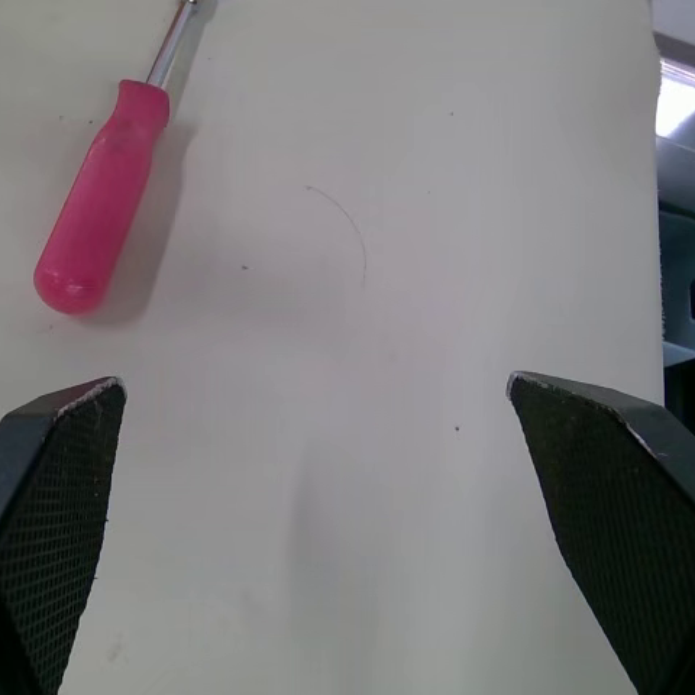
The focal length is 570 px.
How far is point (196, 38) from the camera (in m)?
0.22
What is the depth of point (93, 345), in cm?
16.7
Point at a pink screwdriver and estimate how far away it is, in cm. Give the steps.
Position in the image: (100, 217)
Edge pixels: (93, 143), (150, 164)
Size in pixels = sqrt((150 - 93)^2 + (164 - 143)^2) = 61 px
Physical size ≈ 1.9 cm
Distance from the camera = focal length * physical size / size in pixels = 570 * 1.9 / 61 = 17.8 cm
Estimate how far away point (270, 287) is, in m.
0.19
